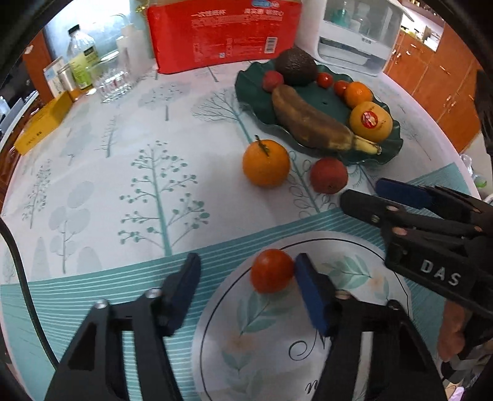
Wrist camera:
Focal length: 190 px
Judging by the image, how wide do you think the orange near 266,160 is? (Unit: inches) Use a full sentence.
The orange near 266,160 has a width of 1.5 inches.

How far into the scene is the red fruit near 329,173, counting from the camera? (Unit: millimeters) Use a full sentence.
Measured from the camera, the red fruit near 329,173 is 142 millimeters away.

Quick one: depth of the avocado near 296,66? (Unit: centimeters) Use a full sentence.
The estimated depth of the avocado near 296,66 from the camera is 20.3 centimeters.

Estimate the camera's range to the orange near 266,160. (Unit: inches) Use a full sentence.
The orange near 266,160 sits 5.4 inches from the camera.

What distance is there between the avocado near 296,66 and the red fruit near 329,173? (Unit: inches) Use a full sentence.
The red fruit near 329,173 lies at a distance from the avocado near 296,66 of about 7.1 inches.

